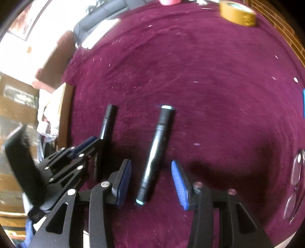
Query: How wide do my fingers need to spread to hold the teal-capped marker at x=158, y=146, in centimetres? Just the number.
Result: 2
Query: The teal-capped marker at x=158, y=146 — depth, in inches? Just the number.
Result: 6
